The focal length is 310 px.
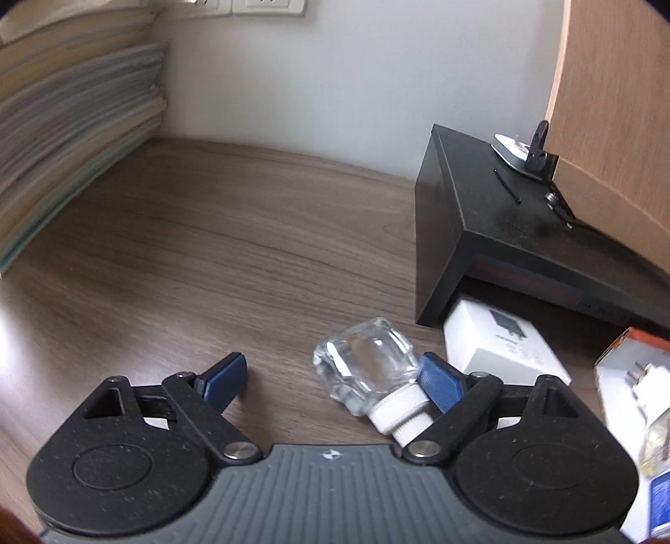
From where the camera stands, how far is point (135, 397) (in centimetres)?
7.7

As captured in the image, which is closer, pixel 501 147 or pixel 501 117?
pixel 501 147

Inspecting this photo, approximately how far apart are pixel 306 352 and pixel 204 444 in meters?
0.11

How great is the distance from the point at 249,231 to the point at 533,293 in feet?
0.78

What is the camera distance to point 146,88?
0.28 metres

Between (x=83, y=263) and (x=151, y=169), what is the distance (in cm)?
14.9

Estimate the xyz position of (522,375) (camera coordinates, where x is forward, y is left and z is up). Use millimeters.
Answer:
(114, -83, -39)

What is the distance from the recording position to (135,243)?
205mm

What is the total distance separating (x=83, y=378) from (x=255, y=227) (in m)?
0.17

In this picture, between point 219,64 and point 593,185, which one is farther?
point 219,64

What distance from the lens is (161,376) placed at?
0.14 metres

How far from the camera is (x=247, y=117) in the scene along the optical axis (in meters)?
0.33

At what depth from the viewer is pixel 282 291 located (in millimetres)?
196

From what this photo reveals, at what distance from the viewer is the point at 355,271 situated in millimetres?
217

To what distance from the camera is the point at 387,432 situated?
130mm

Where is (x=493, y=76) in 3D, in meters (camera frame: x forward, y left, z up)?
(0.238, -0.166, 0.217)
